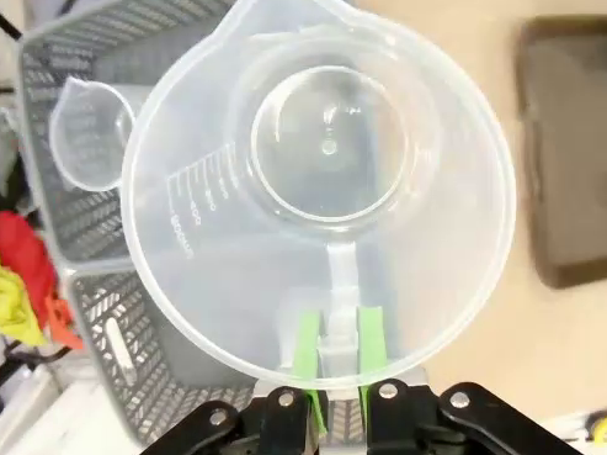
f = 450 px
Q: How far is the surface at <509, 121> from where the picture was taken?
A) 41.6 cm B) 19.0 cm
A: A) 41.6 cm
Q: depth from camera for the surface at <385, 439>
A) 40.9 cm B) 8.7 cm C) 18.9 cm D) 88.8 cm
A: B) 8.7 cm
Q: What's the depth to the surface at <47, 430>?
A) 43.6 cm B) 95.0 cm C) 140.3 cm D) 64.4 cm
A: C) 140.3 cm
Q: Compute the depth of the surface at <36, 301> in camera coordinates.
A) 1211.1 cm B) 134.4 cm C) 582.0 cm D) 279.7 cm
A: B) 134.4 cm
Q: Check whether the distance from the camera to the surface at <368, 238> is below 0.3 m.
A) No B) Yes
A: B) Yes
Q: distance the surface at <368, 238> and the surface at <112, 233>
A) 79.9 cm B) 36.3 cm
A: B) 36.3 cm
